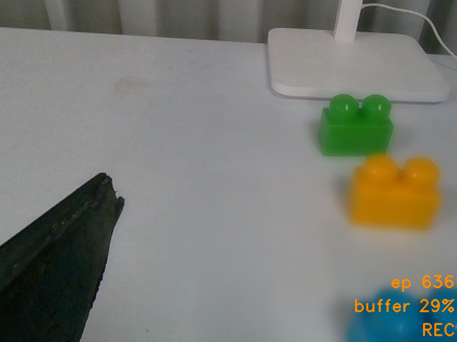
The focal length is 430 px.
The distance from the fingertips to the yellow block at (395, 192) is 26 centimeters.
